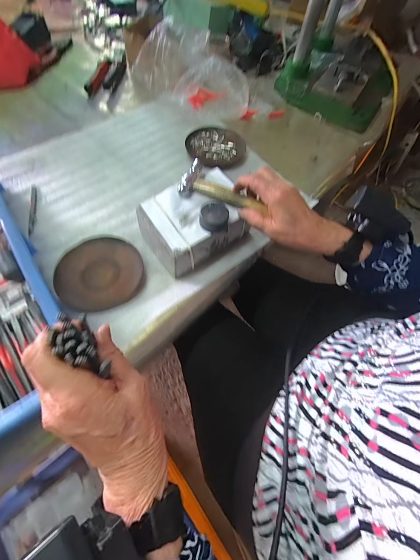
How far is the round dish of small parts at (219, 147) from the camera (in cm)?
50.4
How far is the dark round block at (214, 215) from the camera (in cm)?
33.3
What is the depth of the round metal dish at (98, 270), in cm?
35.3
